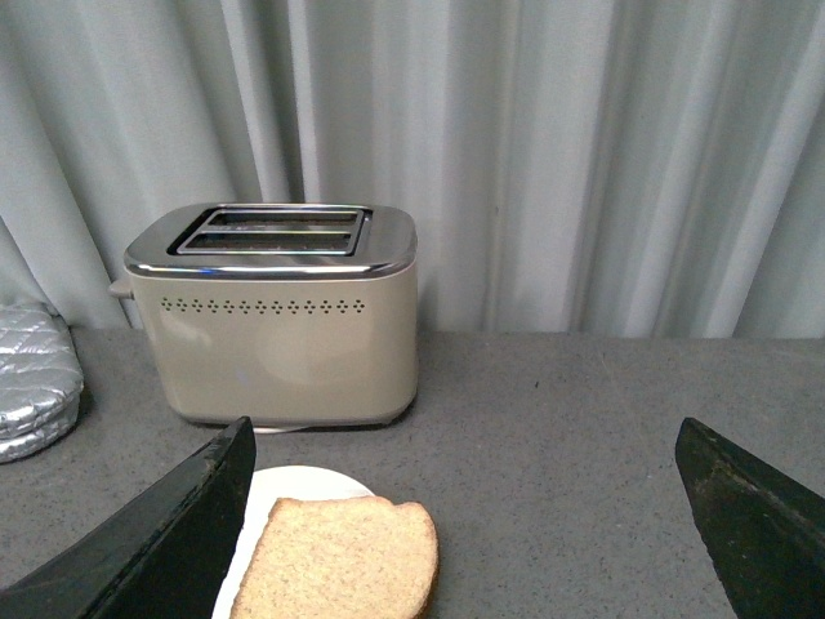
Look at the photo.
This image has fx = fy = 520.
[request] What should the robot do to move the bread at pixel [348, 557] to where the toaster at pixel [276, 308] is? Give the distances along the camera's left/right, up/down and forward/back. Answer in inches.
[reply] 2.6 inches to the left, 6.9 inches up, 2.4 inches forward.
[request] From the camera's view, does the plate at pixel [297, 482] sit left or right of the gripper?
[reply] Left.
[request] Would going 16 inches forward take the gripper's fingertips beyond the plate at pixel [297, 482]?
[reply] Yes.
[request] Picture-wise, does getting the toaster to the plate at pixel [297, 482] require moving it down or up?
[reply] Down.
